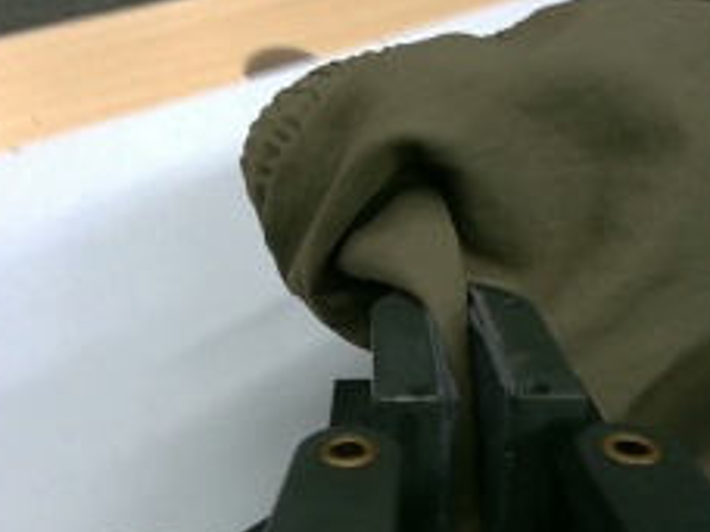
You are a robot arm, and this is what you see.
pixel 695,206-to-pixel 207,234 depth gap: 156 millimeters.
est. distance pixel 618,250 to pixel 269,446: 150 millimeters.
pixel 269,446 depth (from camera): 239 millimeters.
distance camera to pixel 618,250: 134 millimeters.
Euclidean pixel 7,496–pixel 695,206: 214 millimeters.
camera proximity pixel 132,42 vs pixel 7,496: Pixel 7,496.
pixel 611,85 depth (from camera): 125 millimeters.
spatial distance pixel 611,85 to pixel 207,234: 199 millimeters.
